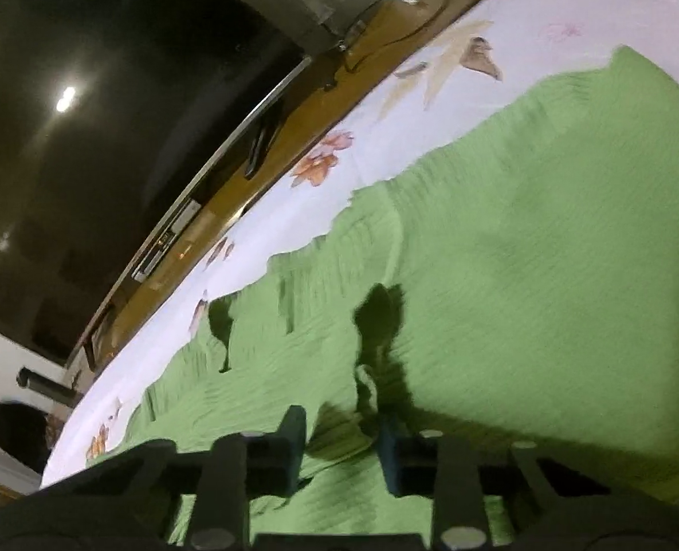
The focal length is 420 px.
What's the camera depth reading for the spot at (393,339)? [cm] Just the number. -> 17.0
At what distance from the camera does the spot at (566,189) appear? [cm] Just the number. -> 14.6
From this vantage point, how far off is the spot at (308,93)? [cm] Just the number. -> 78.3
Depth-wise, which is further back, the spot at (182,267) or the spot at (440,327)? -> spot at (182,267)
If I drew a straight line from the spot at (440,327) to the spot at (313,456), how long would it be? [cm] Just the number. -> 6.8
In three-dimensional space, how far apart are the spot at (606,502) and the spot at (566,189)? [cm] Just the number. -> 12.3
